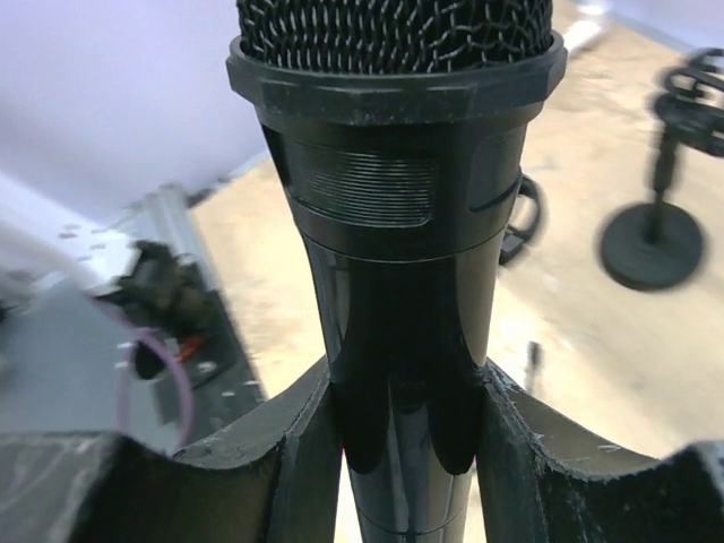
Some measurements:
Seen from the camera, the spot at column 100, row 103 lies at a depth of 76cm.
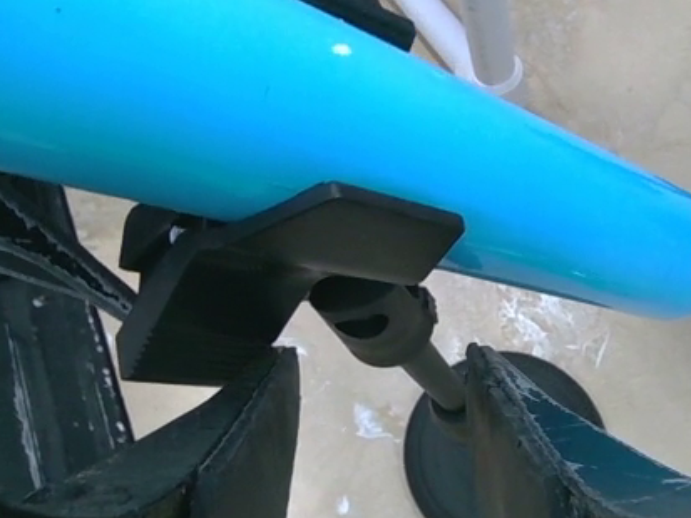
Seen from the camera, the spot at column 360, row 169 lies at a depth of 10cm.
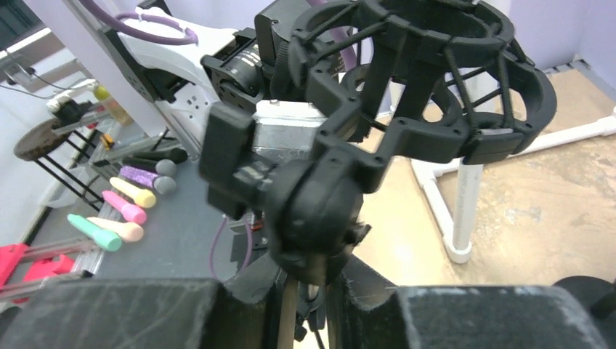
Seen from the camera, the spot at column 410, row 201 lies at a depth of 64cm.
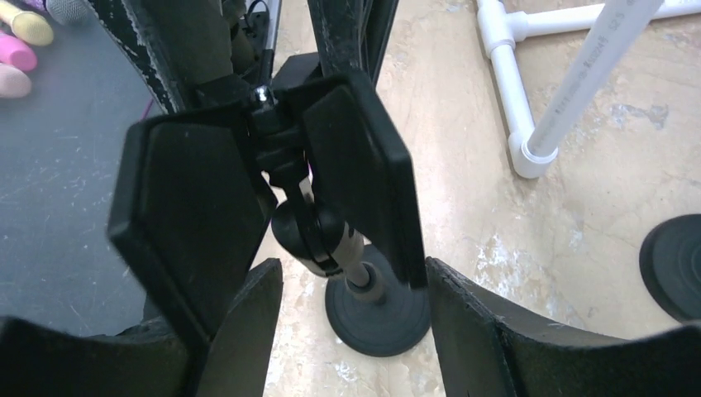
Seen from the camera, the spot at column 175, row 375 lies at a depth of 6cm.
